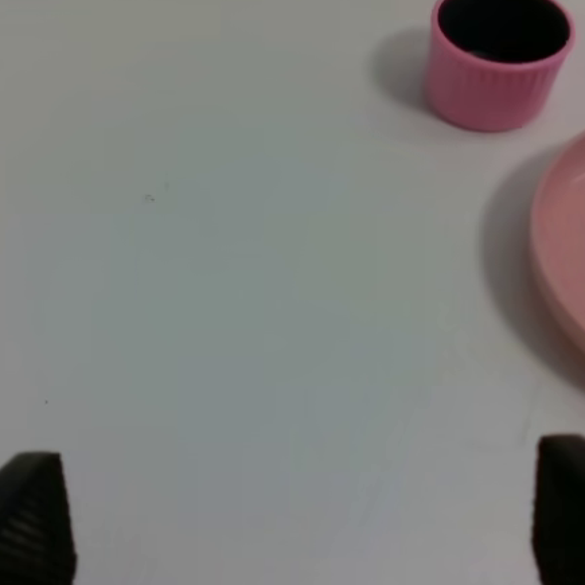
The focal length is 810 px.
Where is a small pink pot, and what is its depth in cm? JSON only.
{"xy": [500, 36], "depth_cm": 56.6}
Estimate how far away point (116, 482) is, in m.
0.372
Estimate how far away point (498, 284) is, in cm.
46.1
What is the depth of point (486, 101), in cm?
52.4
